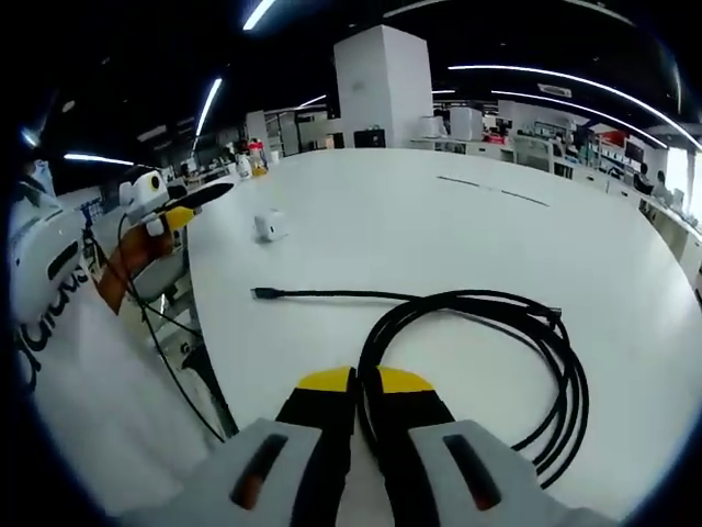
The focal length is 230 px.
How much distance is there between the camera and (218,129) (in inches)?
180.63

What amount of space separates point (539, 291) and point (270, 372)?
0.234m

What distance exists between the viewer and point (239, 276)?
0.794 feet

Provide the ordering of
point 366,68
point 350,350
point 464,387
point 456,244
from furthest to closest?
point 366,68 → point 456,244 → point 350,350 → point 464,387

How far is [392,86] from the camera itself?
2.291 m

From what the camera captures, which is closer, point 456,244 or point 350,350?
point 350,350

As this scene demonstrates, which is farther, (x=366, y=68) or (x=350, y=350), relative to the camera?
(x=366, y=68)

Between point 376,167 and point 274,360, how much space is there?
73.3 cm

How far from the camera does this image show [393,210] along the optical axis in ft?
1.193

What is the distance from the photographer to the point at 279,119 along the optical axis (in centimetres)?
546.9

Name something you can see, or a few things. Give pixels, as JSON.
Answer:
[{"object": "cable", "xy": [483, 314]}]

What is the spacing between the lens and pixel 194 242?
1.200ft

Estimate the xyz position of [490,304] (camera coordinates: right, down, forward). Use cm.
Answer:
(9.7, 2.9, 15.6)

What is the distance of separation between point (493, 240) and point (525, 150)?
6.617ft

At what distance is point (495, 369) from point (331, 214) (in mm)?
326

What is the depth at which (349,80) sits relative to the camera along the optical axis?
8.535 ft

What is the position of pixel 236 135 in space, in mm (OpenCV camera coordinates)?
(-3571, -3688, 5005)

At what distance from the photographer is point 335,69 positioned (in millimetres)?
2732
